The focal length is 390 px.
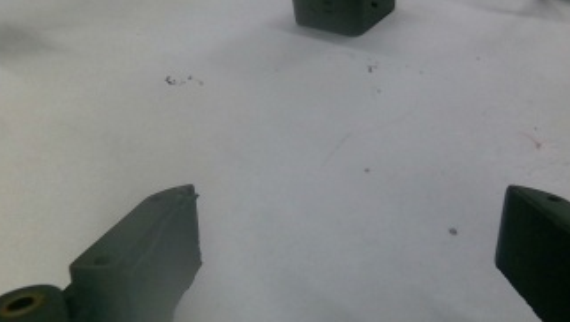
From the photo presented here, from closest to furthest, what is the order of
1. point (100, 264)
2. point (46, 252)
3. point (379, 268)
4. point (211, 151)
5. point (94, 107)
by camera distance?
point (100, 264)
point (379, 268)
point (46, 252)
point (211, 151)
point (94, 107)

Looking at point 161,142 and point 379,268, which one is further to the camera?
point 161,142

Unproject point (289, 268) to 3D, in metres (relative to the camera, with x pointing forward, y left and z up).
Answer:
(0.141, -0.002, -0.040)

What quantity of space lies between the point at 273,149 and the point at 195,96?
0.077 metres

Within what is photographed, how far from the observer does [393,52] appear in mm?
242

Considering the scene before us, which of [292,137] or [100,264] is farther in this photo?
[292,137]

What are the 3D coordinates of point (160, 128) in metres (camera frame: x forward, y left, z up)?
(0.222, 0.069, 0.018)

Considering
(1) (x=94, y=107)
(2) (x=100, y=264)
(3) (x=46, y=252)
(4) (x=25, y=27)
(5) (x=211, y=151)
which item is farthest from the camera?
(4) (x=25, y=27)

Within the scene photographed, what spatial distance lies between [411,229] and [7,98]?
284 millimetres

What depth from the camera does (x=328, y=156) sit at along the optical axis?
18.2 cm

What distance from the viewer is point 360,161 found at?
0.175 meters

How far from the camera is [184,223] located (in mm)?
90

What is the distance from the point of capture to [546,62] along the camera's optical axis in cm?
20.7

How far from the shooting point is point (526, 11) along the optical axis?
0.832 ft

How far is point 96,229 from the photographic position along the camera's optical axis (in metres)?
0.173

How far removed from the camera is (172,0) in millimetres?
373

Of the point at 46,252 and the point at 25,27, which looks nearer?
the point at 46,252

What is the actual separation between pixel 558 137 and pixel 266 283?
144mm

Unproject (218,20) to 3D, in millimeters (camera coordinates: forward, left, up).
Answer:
(322, 53, 114)

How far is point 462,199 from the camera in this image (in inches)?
5.89

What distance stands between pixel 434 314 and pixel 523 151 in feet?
0.294

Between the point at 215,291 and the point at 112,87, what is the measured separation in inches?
7.17

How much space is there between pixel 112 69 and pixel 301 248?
21.5 cm
